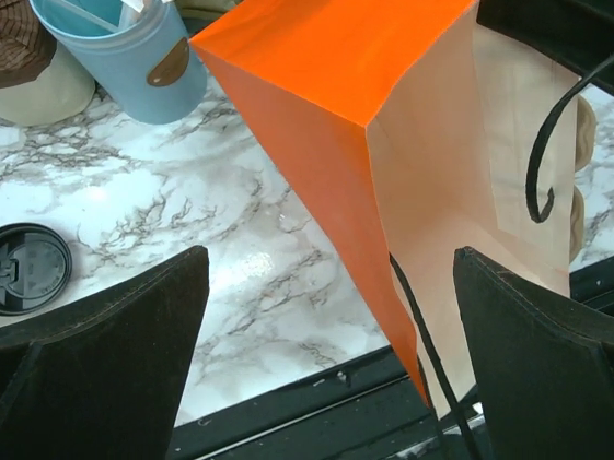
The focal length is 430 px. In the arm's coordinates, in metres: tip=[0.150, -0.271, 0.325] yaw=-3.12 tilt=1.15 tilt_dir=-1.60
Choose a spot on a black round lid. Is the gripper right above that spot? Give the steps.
Black round lid: pixel (34, 258)
Going straight down, the gripper lands at: (314, 300)
Error right in the picture ~ -0.285 m
Error up in the picture ~ 0.040 m
Picture right, in the arm's axes = (cos(yaw), sin(yaw)) = (cos(-3.12), sin(-3.12)) = (-1.000, -0.022)
Picture up, in the arm's axes = (-sin(yaw), cos(yaw)) = (0.022, -1.000)
Move = error right * picture right + error up * picture up = -0.285 * (-1.000, -0.022) + 0.040 * (0.022, -1.000) = (0.286, -0.034) m
Target = tip + move = (0.150, -0.271) + (0.286, -0.034) = (0.436, -0.305) m
Distance to move = sqrt(0.286**2 + (-0.034)**2) = 0.288 m
Lined up (within 0.02 m)? 0.288 >= 0.02, so no
